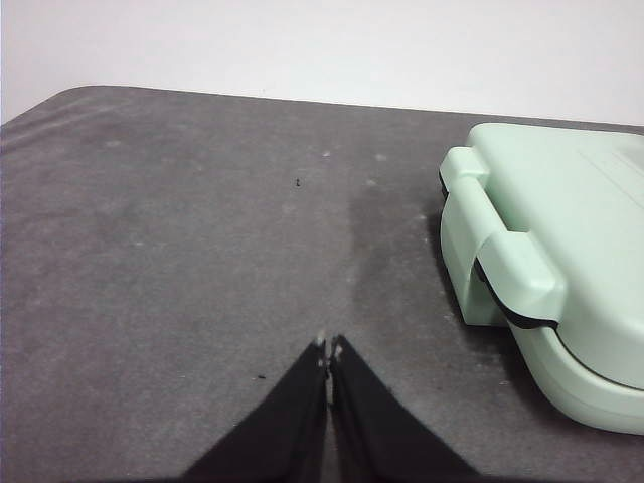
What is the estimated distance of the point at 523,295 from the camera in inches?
8.49

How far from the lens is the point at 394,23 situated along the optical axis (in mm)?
625

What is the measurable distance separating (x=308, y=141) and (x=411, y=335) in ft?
1.061

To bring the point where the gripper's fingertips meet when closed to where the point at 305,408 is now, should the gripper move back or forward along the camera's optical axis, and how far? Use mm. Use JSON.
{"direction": "back", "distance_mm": 40}

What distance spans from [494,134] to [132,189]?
1.028 ft

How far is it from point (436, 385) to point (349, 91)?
1.686 feet

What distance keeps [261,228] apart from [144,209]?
0.101 metres

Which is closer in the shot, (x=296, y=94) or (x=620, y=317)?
(x=620, y=317)

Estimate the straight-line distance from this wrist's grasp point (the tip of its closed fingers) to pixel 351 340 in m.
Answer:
0.162

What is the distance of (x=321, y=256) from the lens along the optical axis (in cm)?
35.2

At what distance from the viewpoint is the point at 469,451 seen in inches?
8.89

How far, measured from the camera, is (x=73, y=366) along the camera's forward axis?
24.9cm

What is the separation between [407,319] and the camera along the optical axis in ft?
0.987

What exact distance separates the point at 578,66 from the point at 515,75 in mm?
90

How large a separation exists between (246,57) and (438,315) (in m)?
0.493

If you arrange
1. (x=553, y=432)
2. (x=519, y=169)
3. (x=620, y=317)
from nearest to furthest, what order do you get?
(x=620, y=317)
(x=553, y=432)
(x=519, y=169)

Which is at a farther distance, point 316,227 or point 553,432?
point 316,227

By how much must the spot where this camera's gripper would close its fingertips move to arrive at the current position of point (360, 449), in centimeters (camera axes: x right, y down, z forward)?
(0.4, 0.4, -5.0)

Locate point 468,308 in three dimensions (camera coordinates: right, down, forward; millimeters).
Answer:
(87, 42, 288)

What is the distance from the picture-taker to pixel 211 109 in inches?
24.40

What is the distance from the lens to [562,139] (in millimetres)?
356

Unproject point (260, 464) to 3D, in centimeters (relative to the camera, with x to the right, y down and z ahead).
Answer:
(-1.0, 3.3, 6.9)

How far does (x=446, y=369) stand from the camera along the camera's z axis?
0.268m

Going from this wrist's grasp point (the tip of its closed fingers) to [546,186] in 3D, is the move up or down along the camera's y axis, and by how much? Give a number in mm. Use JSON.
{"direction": "up", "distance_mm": 63}

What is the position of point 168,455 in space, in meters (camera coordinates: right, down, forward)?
(-0.075, 0.099, 0.212)

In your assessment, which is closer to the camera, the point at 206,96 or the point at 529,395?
the point at 529,395

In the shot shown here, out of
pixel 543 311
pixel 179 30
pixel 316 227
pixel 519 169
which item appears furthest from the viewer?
pixel 179 30
